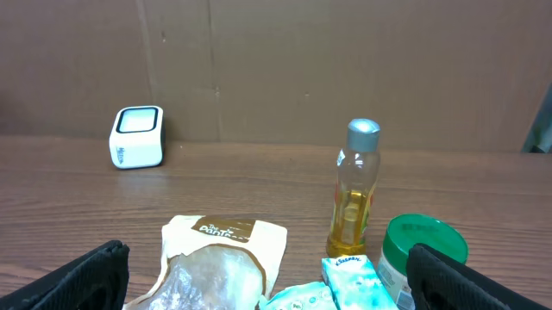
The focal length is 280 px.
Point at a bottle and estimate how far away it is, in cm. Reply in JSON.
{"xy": [359, 155], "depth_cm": 27.6}
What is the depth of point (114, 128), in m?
0.527
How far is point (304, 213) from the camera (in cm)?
40.7
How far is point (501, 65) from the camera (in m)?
0.526
